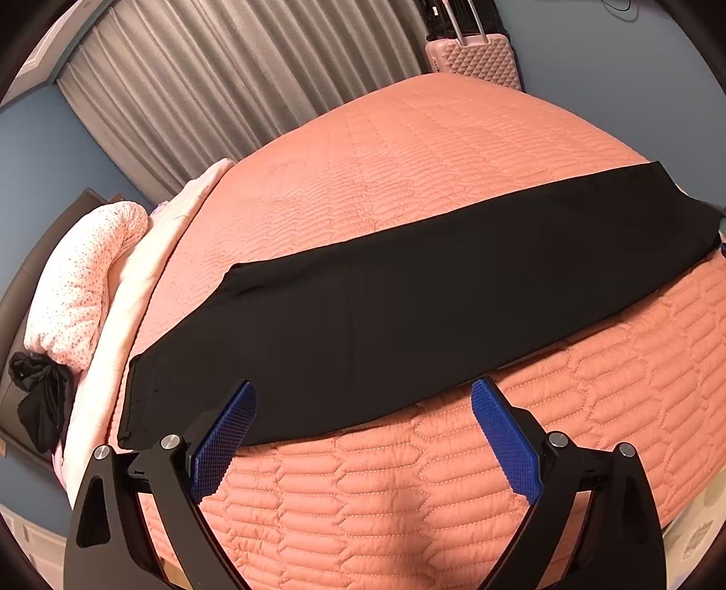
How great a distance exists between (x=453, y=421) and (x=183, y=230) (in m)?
0.95

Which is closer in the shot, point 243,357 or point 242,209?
point 243,357

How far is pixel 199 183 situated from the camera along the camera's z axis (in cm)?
101.7

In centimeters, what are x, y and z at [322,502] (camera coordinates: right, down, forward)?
(-3.4, 15.5, 18.3)

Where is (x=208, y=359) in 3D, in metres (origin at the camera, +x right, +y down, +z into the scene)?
(-0.203, 0.069, 0.322)

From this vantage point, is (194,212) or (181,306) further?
(194,212)

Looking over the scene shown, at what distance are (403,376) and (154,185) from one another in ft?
7.26

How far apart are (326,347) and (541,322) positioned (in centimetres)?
19.1

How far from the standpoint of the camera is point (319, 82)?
3.892ft

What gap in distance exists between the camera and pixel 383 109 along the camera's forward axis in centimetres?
71.1

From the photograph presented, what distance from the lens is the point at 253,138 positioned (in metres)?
1.39

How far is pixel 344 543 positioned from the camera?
6.18 inches

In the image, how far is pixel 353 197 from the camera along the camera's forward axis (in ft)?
1.39

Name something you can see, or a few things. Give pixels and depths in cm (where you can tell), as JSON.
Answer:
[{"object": "black garment", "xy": [39, 409]}, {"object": "pink suitcase", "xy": [472, 58]}, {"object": "salmon quilted bedcover", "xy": [409, 182], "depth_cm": 38.8}, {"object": "pink speckled pillow", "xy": [81, 281]}]

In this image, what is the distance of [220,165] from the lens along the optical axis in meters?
1.10

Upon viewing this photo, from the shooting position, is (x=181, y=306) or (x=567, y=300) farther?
(x=181, y=306)

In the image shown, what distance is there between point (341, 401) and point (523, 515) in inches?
6.67

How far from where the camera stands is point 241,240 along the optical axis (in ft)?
1.68
